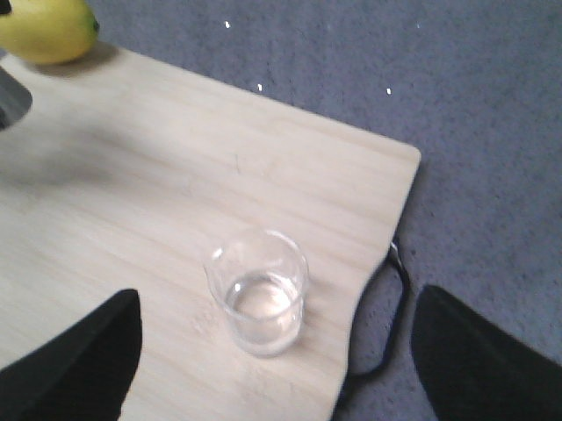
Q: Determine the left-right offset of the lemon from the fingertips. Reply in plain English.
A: Around 19.0 cm to the left.
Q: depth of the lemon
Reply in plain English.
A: The depth is 34.5 cm.
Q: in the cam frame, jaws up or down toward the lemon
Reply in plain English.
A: It's up.
